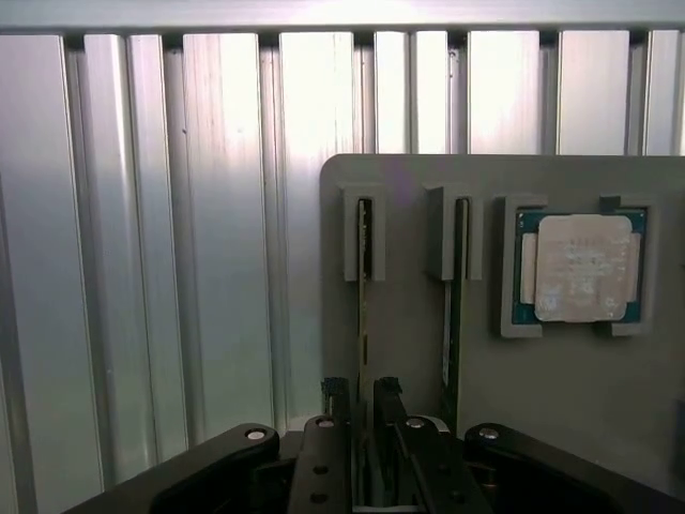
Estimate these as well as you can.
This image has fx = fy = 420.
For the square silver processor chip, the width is 0.043 meters.
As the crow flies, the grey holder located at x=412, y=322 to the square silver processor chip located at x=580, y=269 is 0.071 meters.
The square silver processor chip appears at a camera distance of 0.168 meters.
